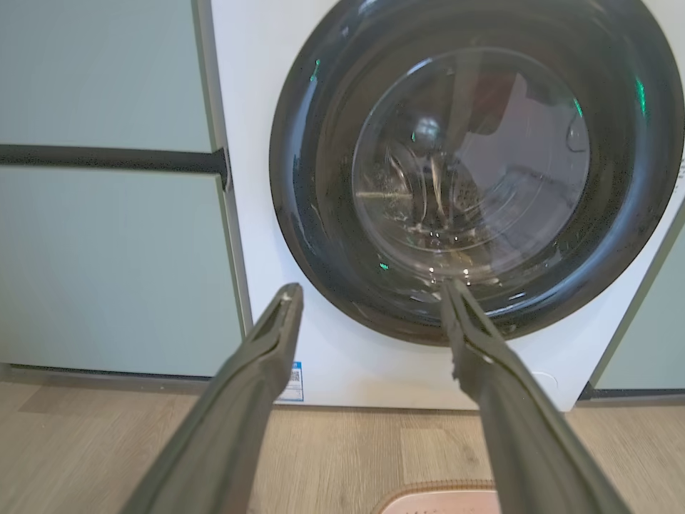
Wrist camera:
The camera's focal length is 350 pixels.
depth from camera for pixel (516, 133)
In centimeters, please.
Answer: about 41.5 cm
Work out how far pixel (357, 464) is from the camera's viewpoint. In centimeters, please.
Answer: about 61.1 cm
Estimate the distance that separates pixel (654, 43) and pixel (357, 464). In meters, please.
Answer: about 0.720 m
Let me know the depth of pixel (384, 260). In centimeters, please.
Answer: about 50.1 cm
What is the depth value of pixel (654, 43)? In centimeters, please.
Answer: about 30.8 cm
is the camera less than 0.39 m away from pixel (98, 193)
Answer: no
